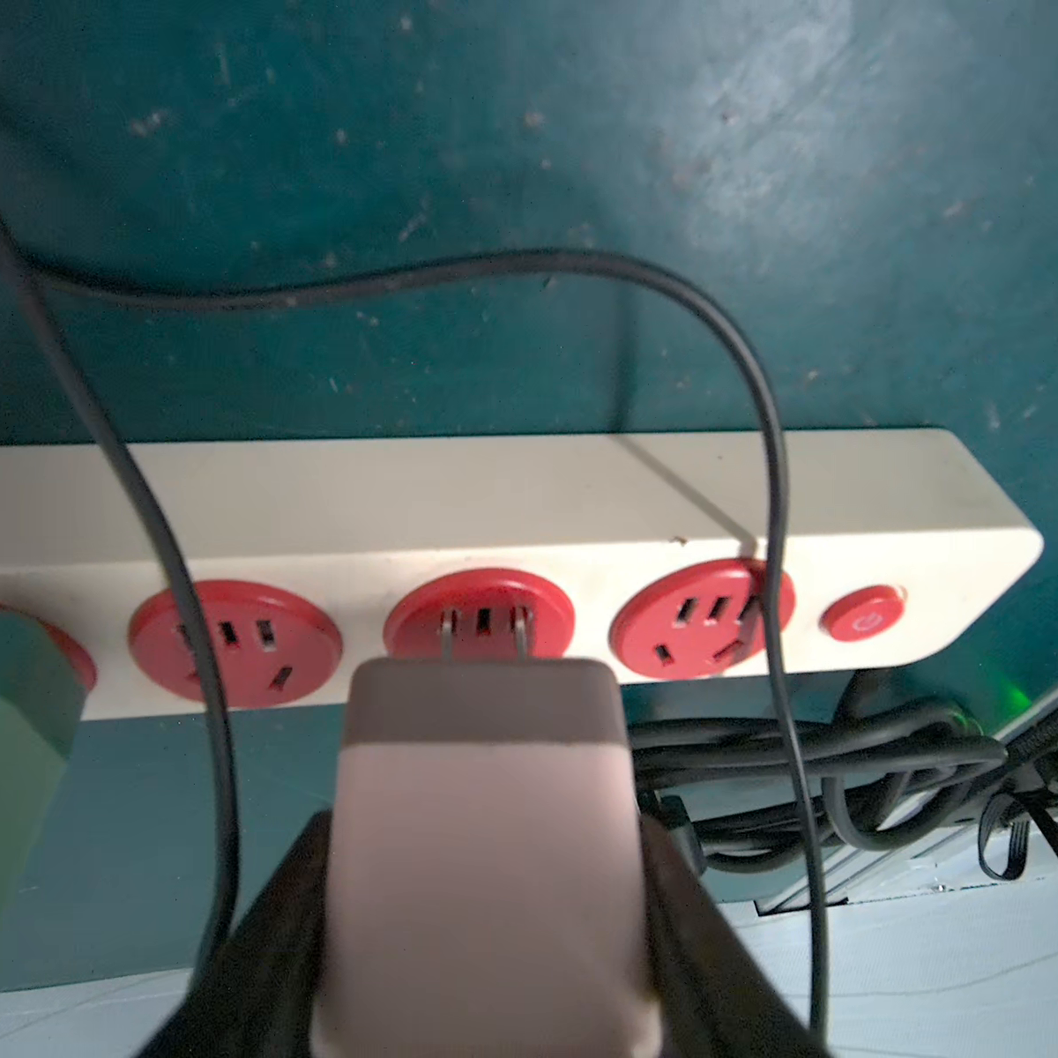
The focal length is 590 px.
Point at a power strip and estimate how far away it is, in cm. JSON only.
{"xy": [345, 510], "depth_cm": 10.0}
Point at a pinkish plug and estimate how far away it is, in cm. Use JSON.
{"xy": [480, 796], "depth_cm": 7.8}
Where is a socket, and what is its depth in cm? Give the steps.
Position in the image: (480, 594)
Opposite edges: (390, 613), (574, 613)
Span in pixels = 574 - 390 = 184 px
True span ~ 3.3 cm
Distance from the camera = focal length * true span / span in pixels = 590 * 3.3 / 184 = 10.6 cm
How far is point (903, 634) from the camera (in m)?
0.130
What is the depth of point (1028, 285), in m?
0.106
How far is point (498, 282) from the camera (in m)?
0.093
